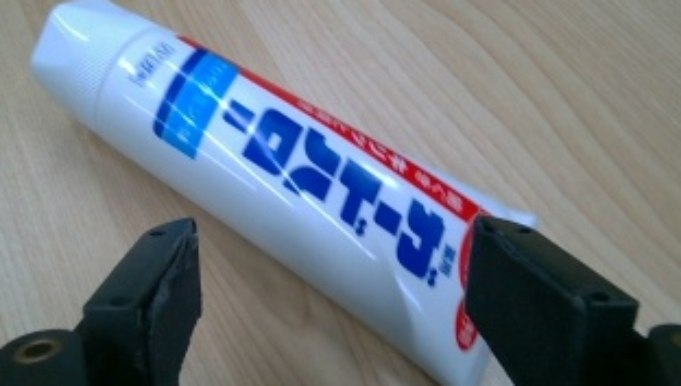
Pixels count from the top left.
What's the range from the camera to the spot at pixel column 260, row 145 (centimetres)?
12.6 centimetres
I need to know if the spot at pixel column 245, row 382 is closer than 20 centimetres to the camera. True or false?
True
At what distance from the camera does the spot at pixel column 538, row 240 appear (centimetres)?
8.7 centimetres
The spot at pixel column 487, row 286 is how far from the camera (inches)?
3.5 inches
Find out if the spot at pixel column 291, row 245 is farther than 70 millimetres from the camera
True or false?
True
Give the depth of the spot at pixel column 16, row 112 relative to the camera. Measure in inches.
6.2 inches
